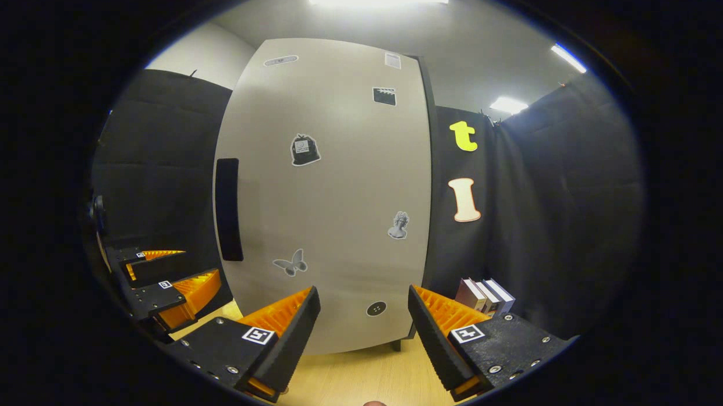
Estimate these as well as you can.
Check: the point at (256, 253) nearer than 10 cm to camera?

No

